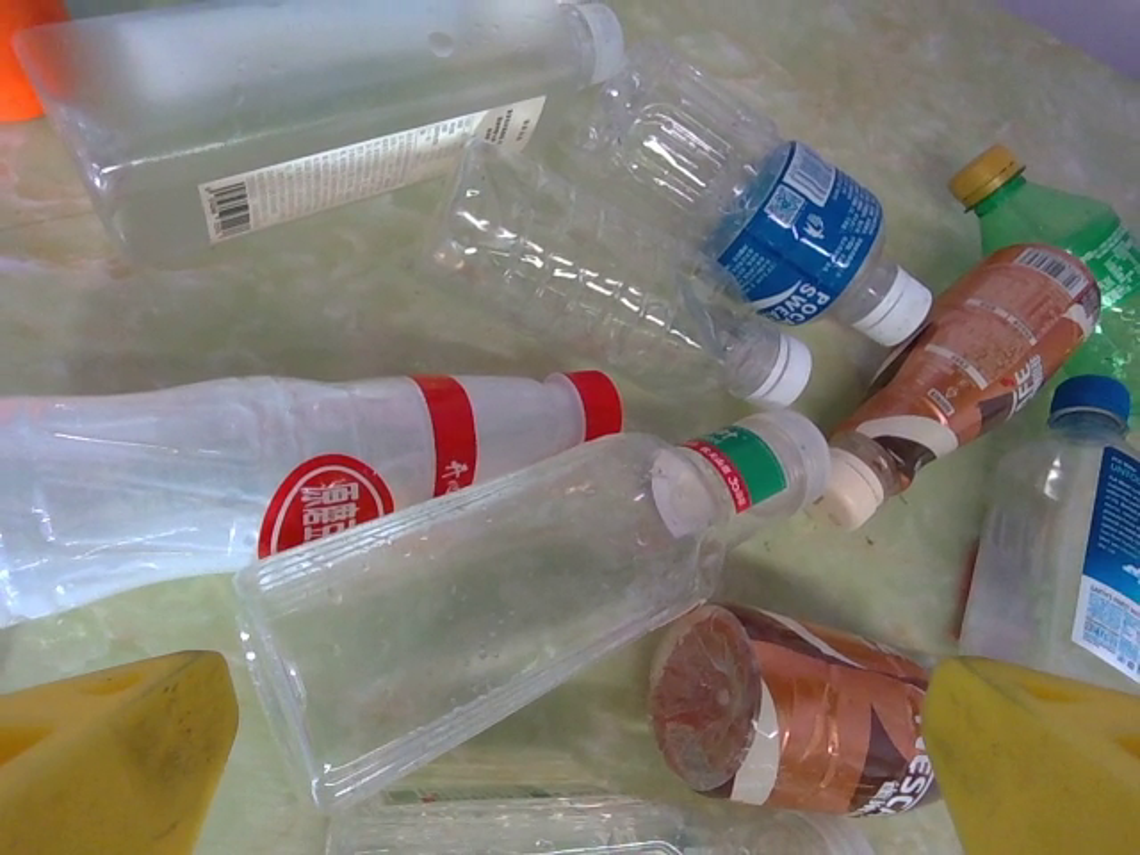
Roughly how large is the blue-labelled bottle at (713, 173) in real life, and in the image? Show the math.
Actual size ≈ 16.1 cm
Endpoints: (602, 88), (916, 329)
Size in pixels = sqrt((916 - 602)^2 + (329 - 88)^2) = 396 px
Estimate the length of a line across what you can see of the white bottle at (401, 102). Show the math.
Actual size ≈ 18.8 cm
Endpoints: (72, 149), (613, 72)
Size in pixels = sqrt((613 - 72)^2 + (149 - 72)^2) = 546 px
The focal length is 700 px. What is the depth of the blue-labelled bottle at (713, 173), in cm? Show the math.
Distance from the camera = focal length * actual size / size in pixels = 700 * 16.1 / 396 = 28.5 cm
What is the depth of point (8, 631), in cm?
19.3
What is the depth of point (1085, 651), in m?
0.257
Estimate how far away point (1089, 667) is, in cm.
25.7
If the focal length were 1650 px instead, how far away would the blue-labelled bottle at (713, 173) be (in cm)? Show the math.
Distance from the camera = focal length * actual size / size in pixels = 1650 * 16.1 / 396 = 67.1 cm
